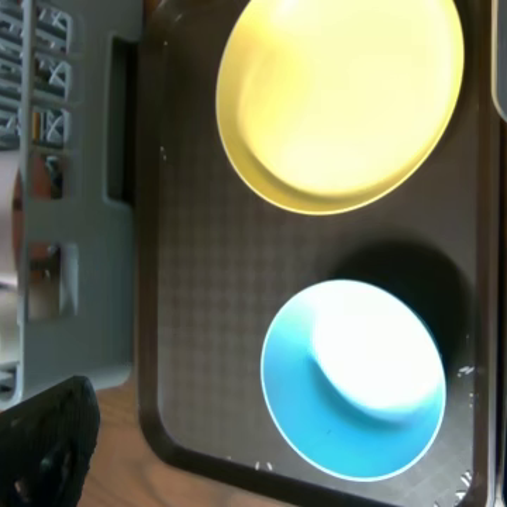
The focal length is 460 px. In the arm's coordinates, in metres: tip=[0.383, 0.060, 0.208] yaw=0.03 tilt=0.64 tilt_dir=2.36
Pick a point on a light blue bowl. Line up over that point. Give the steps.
Light blue bowl: at (364, 448)
Spot straight below the gripper: (473, 313)
Gap right in the image ≈ -0.066 m
Gap up in the image ≈ -0.089 m
Image right, in the arm's axes = (cos(yaw), sin(yaw)) = (cos(0.03), sin(0.03)) = (1.000, 0.030)
Image up, in the arm's axes = (-sin(yaw), cos(yaw)) = (-0.030, 1.000)
Move = gap right × image right + gap up × image up = -0.066 × (1.000, 0.030) + (-0.089) × (-0.030, 1.000) = (-0.063, -0.091) m
New position = tip + move = (0.383, 0.060) + (-0.063, -0.091) = (0.320, -0.031) m
Length of the move = √((-0.063)² + (-0.091)²) = 0.111 m
Lined up already (within 0.02 m)? 0.111 ≥ 0.02, so no
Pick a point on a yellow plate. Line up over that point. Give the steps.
Yellow plate: at (341, 75)
Spot straight below the gripper: (473, 313)
Gap right in the image ≈ -0.089 m
Gap up in the image ≈ 0.165 m
Image right, in the arm's axes = (cos(yaw), sin(yaw)) = (cos(0.03), sin(0.03)) = (1.000, 0.030)
Image up, in the arm's axes = (-sin(yaw), cos(yaw)) = (-0.030, 1.000)
Move = gap right × image right + gap up × image up = -0.089 × (1.000, 0.030) + 0.165 × (-0.030, 1.000) = (-0.094, 0.162) m
New position = tip + move = (0.383, 0.060) + (-0.094, 0.162) = (0.289, 0.222) m
Length of the move = √((-0.094)² + 0.162²) = 0.187 m
Lined up already (within 0.02 m)? 0.187 ≥ 0.02, so no
